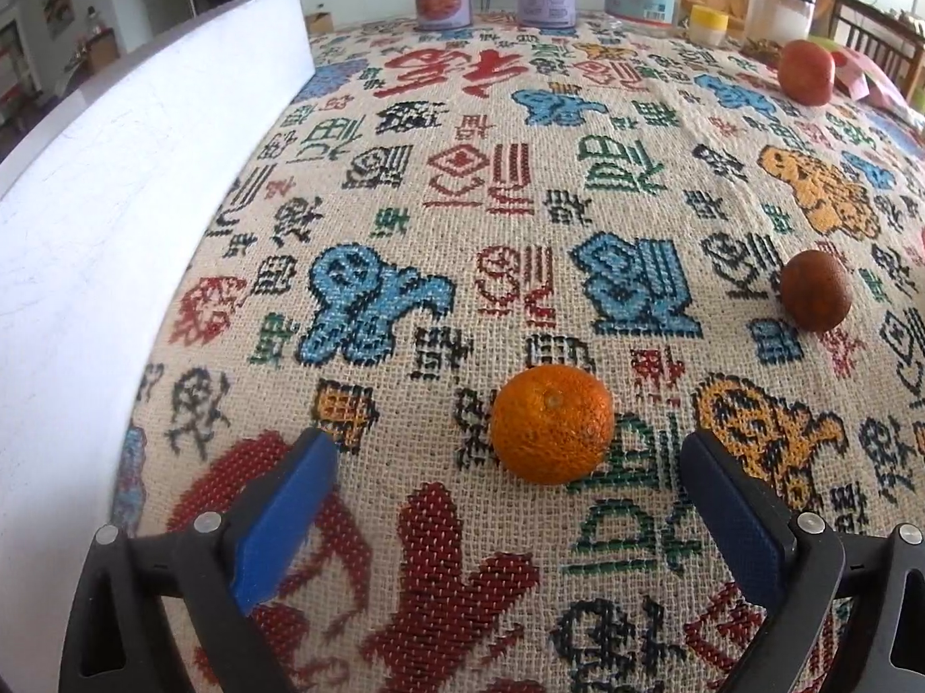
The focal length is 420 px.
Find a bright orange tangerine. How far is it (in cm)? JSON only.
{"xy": [552, 416], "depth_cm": 9.5}
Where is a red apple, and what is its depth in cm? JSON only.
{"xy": [806, 66], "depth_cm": 25.1}
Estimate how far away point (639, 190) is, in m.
0.185
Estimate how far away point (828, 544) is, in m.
0.051
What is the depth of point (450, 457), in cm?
11.2
